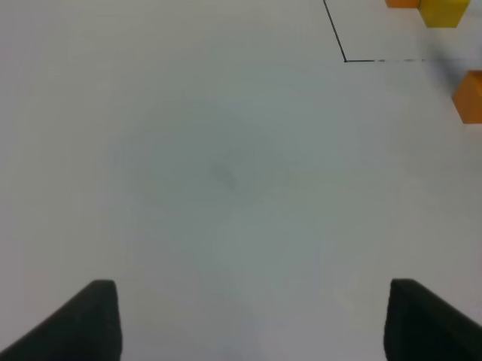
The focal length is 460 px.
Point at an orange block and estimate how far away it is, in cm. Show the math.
Pixel: (468, 95)
Edges: (467, 71), (467, 123)
Size in pixels = 123 − 71 = 52 px
Actual size ≈ 5.2 cm
Distance = focal length × actual size / size in pixels = 460 × 5.2 / 52 = 46.0 cm
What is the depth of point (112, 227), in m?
0.371
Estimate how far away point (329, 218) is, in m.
0.394
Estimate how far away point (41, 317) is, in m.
0.325
